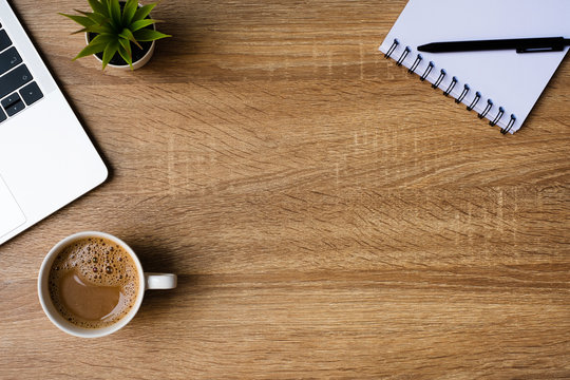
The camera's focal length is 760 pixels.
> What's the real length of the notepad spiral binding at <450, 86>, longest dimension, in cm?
12.4 centimetres.
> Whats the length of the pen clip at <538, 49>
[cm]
4.0 centimetres.
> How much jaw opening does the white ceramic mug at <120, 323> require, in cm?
8.4 centimetres.
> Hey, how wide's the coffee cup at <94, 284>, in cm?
8.7 centimetres.
